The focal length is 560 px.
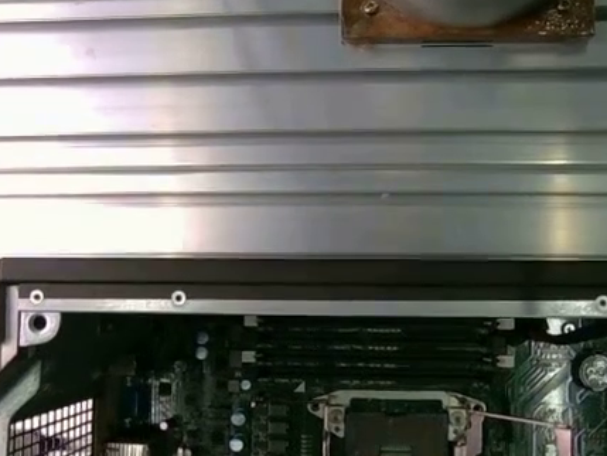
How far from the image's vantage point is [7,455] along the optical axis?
20.1 centimetres

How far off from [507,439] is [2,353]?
0.841ft

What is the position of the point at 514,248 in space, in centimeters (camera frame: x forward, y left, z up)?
(34.1, -13.1, -1.3)

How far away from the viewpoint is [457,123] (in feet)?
1.170

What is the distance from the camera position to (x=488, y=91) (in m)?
0.357

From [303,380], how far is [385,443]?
59mm

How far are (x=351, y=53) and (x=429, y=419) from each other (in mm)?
234

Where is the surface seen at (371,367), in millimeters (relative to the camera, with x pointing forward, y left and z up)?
(316, -39, -80)

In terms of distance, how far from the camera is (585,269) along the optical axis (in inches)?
6.75

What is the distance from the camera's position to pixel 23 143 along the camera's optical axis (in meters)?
0.387

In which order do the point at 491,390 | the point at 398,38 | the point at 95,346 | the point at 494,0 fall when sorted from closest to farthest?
1. the point at 95,346
2. the point at 491,390
3. the point at 494,0
4. the point at 398,38

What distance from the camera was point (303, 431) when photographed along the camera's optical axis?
31.5 cm

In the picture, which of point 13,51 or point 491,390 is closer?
point 491,390

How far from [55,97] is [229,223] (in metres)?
0.147

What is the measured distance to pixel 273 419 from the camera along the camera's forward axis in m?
0.316

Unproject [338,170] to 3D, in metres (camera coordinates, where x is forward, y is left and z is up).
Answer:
(0.361, -0.023, 0.036)

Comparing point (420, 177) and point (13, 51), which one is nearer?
point (420, 177)

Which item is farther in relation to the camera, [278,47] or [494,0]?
[278,47]

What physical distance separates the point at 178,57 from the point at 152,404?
223mm

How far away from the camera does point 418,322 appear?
31.7 centimetres

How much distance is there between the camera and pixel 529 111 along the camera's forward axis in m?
0.352

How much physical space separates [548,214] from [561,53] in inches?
4.06

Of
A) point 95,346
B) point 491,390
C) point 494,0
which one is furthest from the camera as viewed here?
point 494,0
